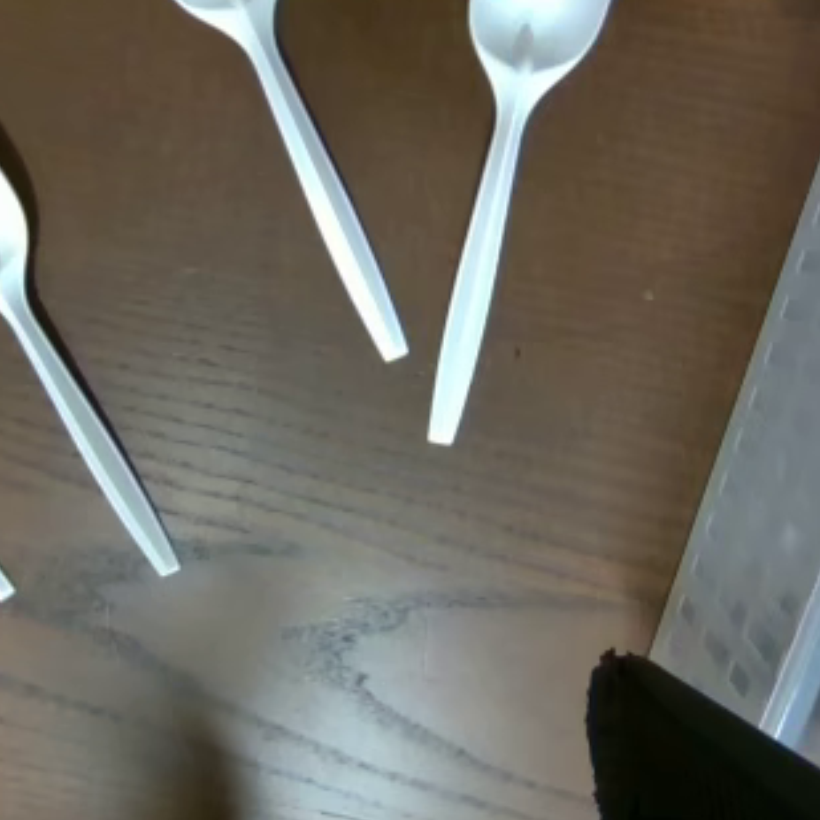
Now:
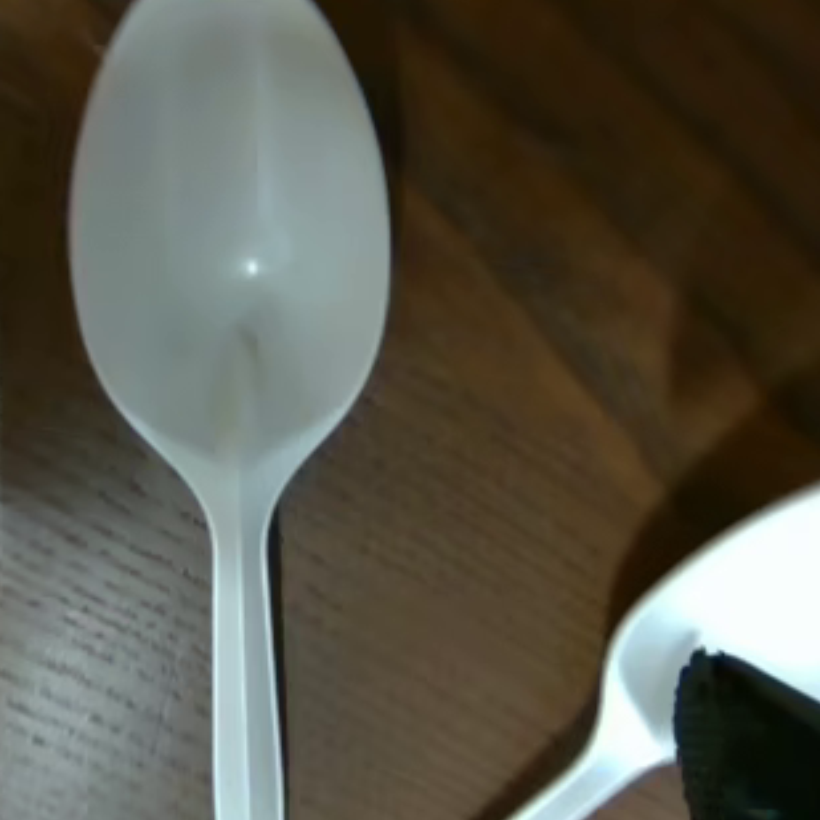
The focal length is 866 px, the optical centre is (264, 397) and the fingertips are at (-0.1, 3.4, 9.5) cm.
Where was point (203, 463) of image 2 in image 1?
[224, 12]
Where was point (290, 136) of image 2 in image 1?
out of view
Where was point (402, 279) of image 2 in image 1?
out of view
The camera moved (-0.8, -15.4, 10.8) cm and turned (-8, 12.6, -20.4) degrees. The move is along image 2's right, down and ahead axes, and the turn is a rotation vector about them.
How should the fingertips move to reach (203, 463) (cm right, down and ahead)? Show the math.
Same point in image 1: (224, 12)
Lens distortion: small
Without the rotation = (224, 12) rotated by (8, -12.6, 20.4) degrees = (197, -174)
Parallax in y = -174 − 463 = -637 px
Pixels from centre = -174 − 397 = -571 px
Depth = (focal length × move down − pixels from centre × move ahead) ÷ parallax = (866 × (-15.4) − (-571) × 10.8) ÷ (-637) = (-13336.4 − (-6166.8)) ÷ (-637) = -7169.6 ÷ (-637) = 11.3 cm
Right of the camera = (x − centre x) × depth ÷ focal length = (203 − 264) × 11.3 ÷ 866 = -0.8 cm
Down from the camera = (y − centre y) × depth ÷ focal length = (463 − 397) × 11.3 ÷ 866 = 0.9 cm
Offset = (right, down, depth) − fingertips = (-0.8, 0.9, 11.3) − (-0.1, 3.4, 9.5) = (-0.7, -2.5, 1.8) cm
Would closing now pinch that exact spot? no
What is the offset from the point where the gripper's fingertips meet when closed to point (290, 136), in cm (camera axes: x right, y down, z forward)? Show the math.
Same point in image 1: out of view, so can't triangulate
Depth by eye ≈ 9.8 cm
Right of the camera = (x − centre x) × depth ÷ focal length = (290 − 264) × 9.8 ÷ 866 = 0.3 cm
Down from the camera = (y − centre y) × depth ÷ focal length = (136 − 397) × 9.8 ÷ 866 = -3.0 cm
Offset = (right, down, depth) − fingertips = (0.3, -3.0, 9.8) − (-0.1, 3.4, 9.5) = (0.4, -6.4, 0.3) cm
Would closing now pinch that exact spot? no
